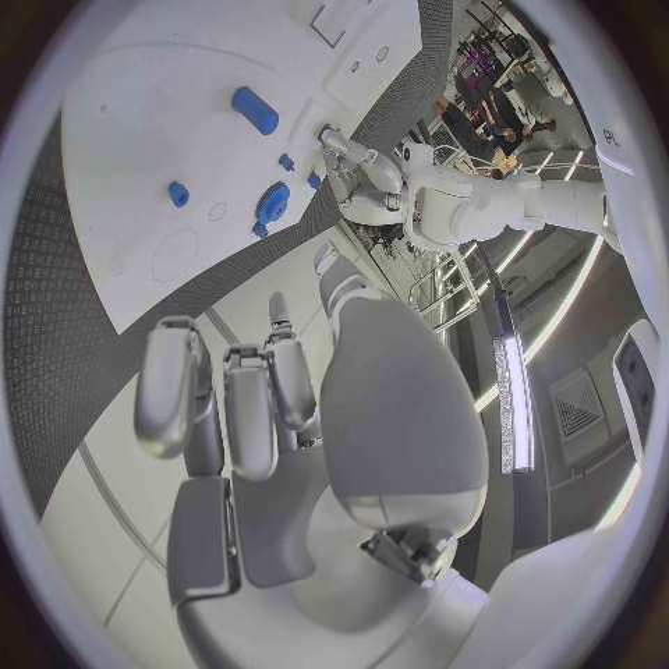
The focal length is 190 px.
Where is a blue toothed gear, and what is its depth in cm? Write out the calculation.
Position in the image: (272, 205)
Edges: (253, 228), (286, 187)
Apparent span = sqrt((286 - 253)**2 + (228 - 187)**2) = 53 px
Real span ~ 7.6 cm
Depth = focal length * real span / apparent span = 190 * 7.6 / 53 = 27.2 cm
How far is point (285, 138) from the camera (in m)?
0.178
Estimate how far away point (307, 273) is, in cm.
133.2
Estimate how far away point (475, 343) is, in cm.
233.5
